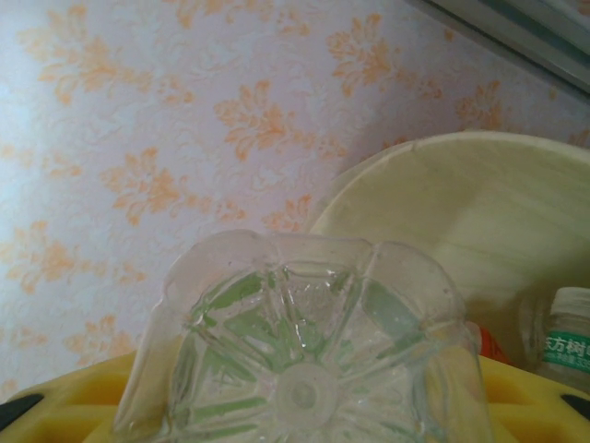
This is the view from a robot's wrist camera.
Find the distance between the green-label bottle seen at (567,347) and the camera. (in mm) 202 millimetres
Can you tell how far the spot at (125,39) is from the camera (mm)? 228 millimetres
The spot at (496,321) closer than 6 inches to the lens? no
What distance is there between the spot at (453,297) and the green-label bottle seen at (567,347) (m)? 0.069 metres
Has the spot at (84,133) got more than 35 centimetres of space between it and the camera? no
